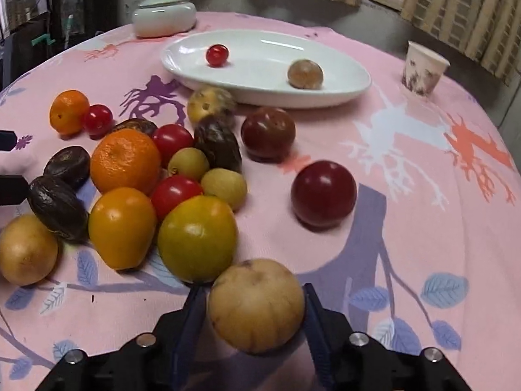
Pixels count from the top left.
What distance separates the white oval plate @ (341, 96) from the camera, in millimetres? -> 205
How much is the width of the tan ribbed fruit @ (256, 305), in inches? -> 1.6
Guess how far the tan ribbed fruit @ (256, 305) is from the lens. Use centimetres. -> 9.4
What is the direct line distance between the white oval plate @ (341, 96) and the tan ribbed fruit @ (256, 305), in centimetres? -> 20.1
